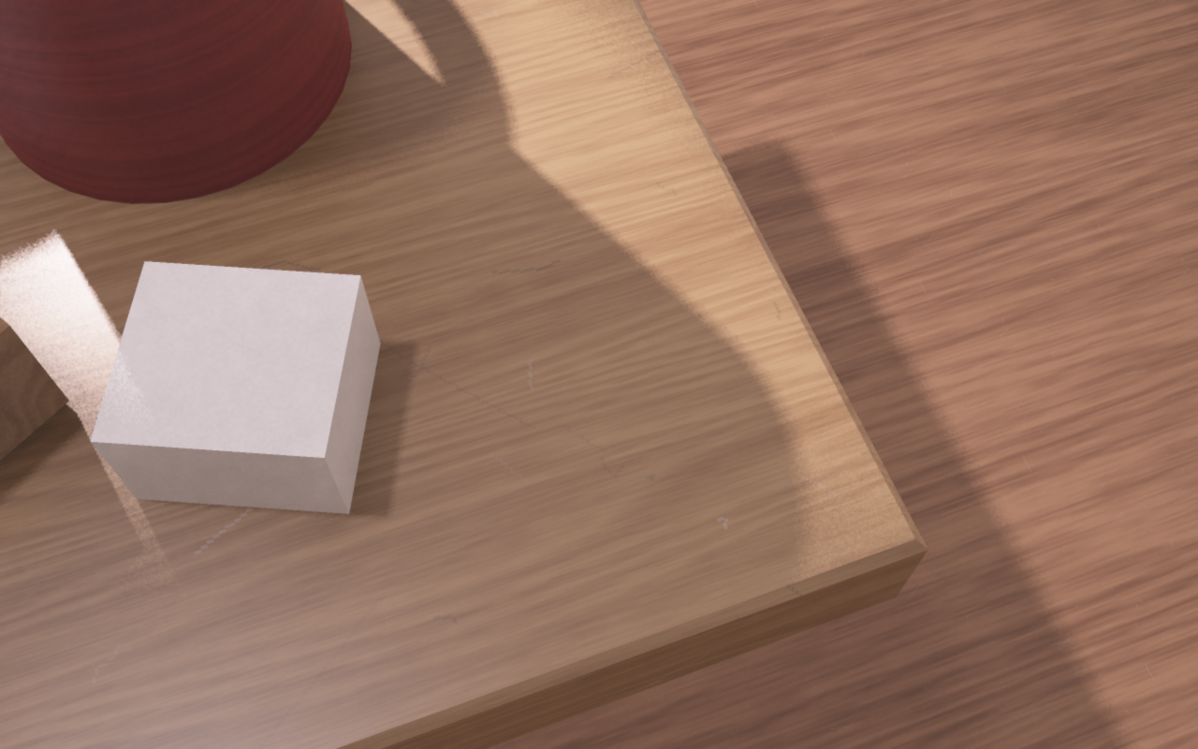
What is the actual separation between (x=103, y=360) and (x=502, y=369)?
0.07 m

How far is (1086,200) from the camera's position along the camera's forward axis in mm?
1050

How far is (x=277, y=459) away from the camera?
0.20m

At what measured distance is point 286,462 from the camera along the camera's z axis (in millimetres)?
199

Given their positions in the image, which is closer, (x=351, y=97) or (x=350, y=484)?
(x=350, y=484)

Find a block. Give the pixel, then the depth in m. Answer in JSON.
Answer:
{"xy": [241, 388], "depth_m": 0.202}

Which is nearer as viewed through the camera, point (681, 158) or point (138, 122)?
point (138, 122)

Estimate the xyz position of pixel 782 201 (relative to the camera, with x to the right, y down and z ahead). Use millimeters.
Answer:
(157, -147, 1047)

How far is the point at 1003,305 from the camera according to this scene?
998 millimetres

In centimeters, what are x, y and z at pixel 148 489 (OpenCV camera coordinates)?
(-7.8, 2.0, 21.3)

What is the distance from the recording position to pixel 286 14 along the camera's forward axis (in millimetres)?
231

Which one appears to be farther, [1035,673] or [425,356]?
[1035,673]

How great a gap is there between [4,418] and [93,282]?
37mm

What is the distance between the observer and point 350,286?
212 millimetres

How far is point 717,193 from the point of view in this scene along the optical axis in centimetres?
25.1

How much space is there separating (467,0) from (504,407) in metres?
0.10

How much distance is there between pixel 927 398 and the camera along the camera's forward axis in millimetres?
956
